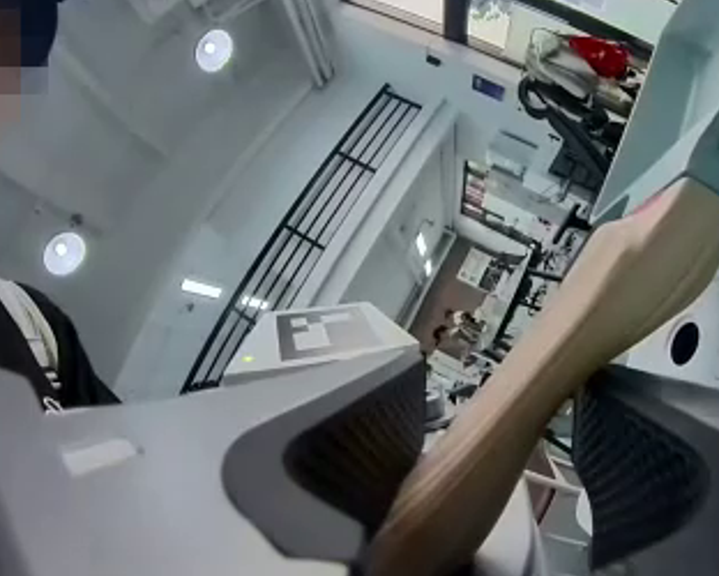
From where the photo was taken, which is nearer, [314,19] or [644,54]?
[644,54]

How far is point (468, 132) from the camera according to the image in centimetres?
470.8

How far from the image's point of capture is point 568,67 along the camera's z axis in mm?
2302

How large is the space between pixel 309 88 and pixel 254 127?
1.042m

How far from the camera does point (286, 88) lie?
5150mm

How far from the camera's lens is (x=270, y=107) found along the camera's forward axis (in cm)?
516.6

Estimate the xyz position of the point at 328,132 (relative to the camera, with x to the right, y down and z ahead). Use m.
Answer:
(-0.557, -2.204, 4.945)

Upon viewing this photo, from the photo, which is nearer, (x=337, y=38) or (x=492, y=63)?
(x=492, y=63)

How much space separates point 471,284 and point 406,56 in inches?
199.99

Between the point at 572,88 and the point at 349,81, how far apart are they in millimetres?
3664

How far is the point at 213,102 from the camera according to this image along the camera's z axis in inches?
194.81

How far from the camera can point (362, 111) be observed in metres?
4.799

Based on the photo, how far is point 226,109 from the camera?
5227 mm

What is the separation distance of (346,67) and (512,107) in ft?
9.340

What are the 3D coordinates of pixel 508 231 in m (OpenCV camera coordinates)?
(2.942, -1.067, 6.570)

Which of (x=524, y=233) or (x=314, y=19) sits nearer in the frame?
(x=314, y=19)

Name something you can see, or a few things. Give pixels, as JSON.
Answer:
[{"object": "handle", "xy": [568, 344]}]

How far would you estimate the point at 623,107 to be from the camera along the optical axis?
7.741 feet
